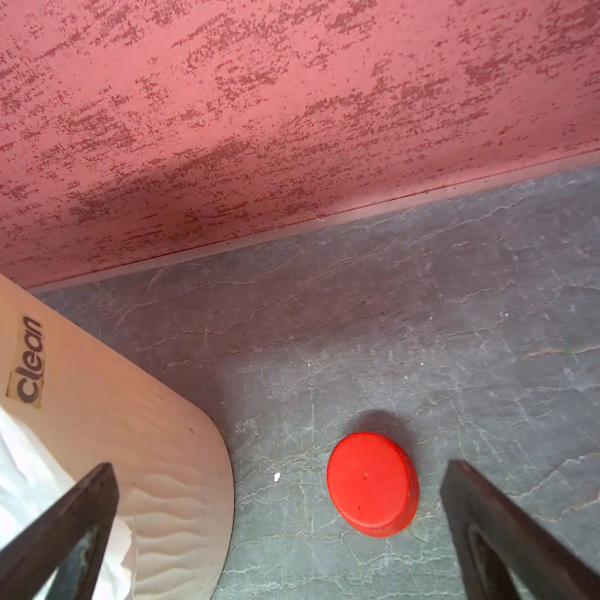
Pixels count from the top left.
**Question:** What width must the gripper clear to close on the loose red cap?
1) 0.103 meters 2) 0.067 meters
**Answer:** 2

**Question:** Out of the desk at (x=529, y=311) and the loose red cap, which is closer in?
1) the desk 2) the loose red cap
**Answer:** 2

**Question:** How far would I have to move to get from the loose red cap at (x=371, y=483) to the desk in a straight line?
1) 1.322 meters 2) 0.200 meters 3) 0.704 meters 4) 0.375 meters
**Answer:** 2

